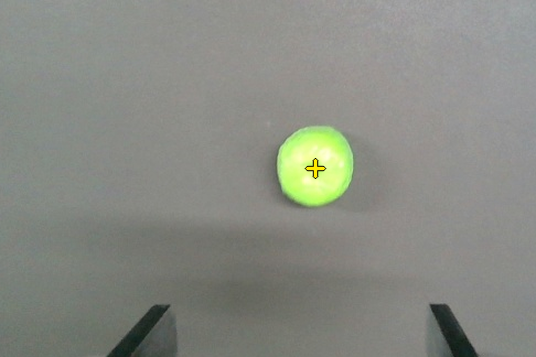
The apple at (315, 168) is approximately 70 mm in width.
